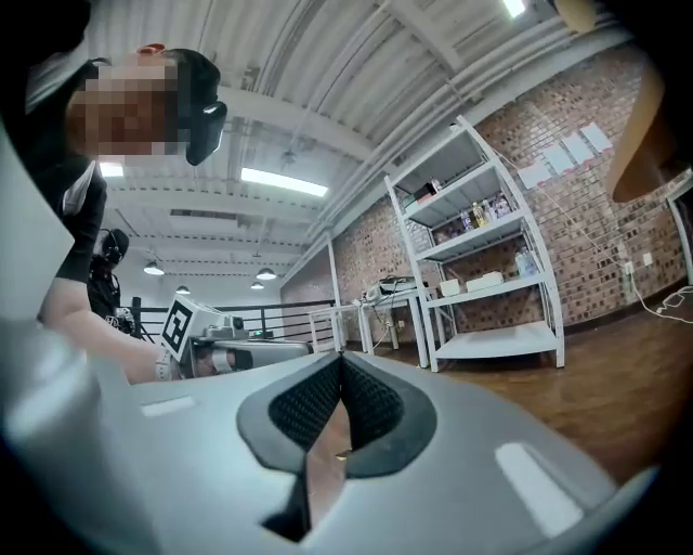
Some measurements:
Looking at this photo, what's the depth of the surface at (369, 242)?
2.623 metres
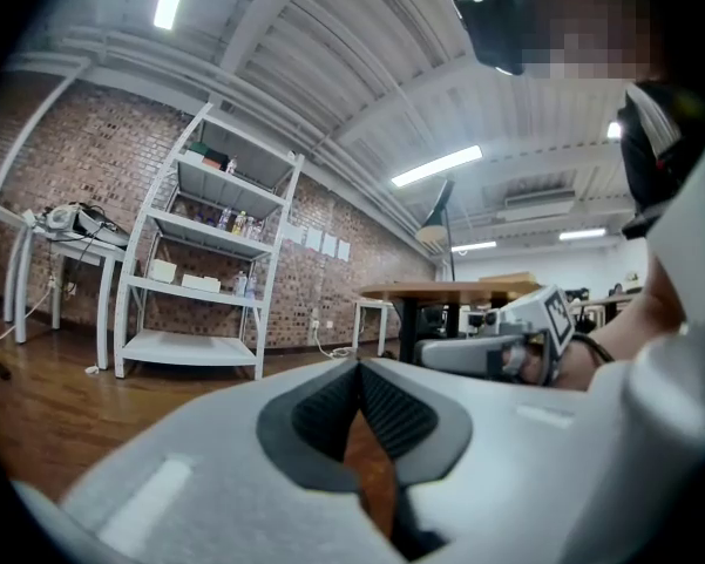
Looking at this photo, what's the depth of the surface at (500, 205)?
2.836 metres
